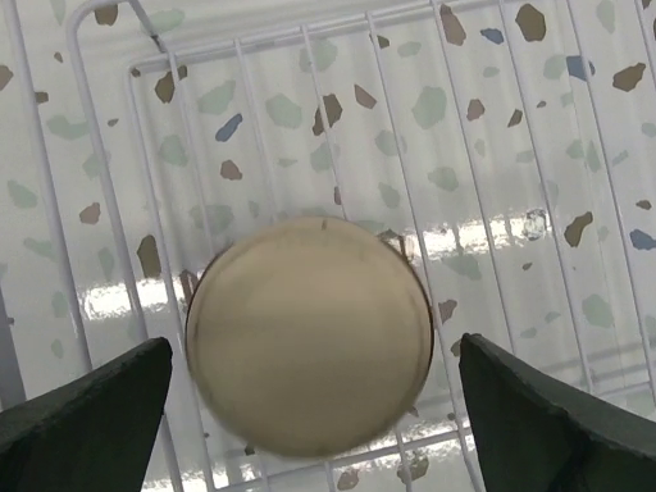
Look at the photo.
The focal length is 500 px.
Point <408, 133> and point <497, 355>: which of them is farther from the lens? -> Looking at point <408, 133> and point <497, 355>, the one further back is point <408, 133>.
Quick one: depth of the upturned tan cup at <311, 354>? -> The range from the camera to the upturned tan cup at <311, 354> is 127 millimetres.
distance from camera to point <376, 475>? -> The camera depth at point <376, 475> is 235 millimetres.
